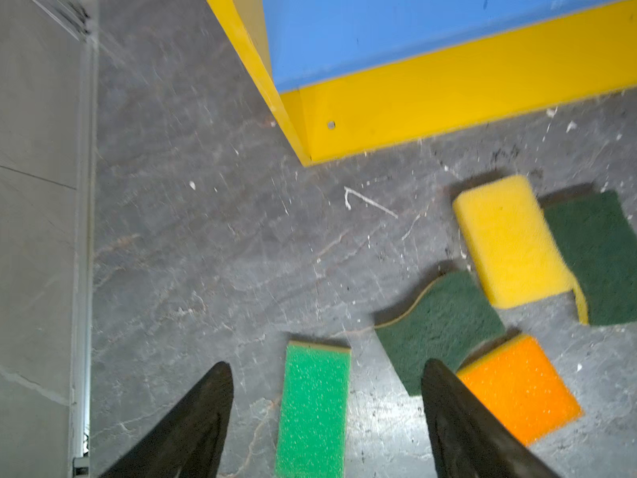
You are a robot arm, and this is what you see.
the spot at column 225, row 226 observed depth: 341 millimeters
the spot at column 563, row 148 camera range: 278 millimeters
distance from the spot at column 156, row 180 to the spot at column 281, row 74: 266 millimeters
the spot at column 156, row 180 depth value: 368 millimeters
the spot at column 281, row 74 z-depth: 189 millimeters
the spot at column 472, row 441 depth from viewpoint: 66 millimeters
